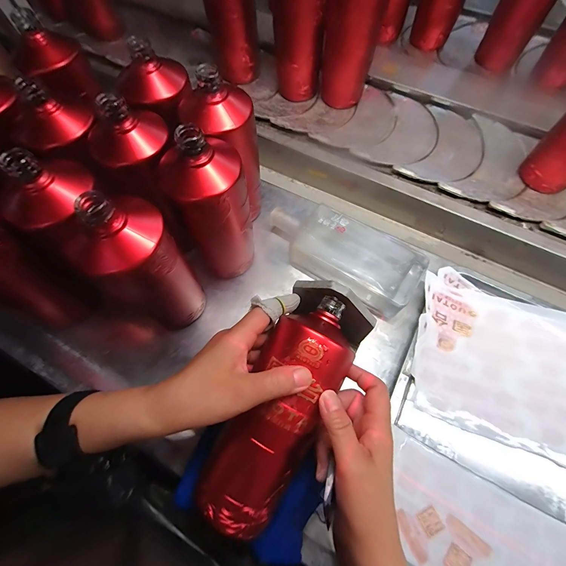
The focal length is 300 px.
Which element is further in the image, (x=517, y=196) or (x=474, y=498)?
(x=517, y=196)

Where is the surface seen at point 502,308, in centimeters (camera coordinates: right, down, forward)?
(30.4, 3.6, 41.0)

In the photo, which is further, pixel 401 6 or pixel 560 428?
pixel 401 6

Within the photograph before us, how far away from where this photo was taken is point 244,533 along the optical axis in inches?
9.51

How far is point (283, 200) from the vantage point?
19.69 inches

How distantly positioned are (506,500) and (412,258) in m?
0.293

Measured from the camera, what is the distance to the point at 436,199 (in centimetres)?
44.6

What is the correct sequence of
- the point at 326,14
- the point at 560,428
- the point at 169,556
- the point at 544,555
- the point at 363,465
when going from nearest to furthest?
the point at 363,465
the point at 169,556
the point at 544,555
the point at 560,428
the point at 326,14

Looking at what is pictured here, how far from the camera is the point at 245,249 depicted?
15.20 inches

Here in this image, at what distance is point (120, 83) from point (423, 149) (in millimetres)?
461

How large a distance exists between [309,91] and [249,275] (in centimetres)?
36.7

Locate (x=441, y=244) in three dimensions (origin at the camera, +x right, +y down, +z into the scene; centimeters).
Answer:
(26.5, -6.5, 49.3)

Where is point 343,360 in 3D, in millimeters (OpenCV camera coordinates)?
(57, 73, 276)

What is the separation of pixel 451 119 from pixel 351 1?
9.96 inches

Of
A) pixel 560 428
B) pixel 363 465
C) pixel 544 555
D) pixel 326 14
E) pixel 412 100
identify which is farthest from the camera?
pixel 412 100

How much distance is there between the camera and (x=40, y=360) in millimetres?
385

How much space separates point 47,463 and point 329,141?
1.808 feet

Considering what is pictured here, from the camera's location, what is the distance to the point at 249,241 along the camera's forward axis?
0.385 m

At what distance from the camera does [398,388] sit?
0.358 m

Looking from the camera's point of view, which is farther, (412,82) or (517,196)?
(412,82)

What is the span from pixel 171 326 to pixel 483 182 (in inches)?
20.79

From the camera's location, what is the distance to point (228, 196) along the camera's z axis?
28.9 cm

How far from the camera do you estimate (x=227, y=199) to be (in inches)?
11.42
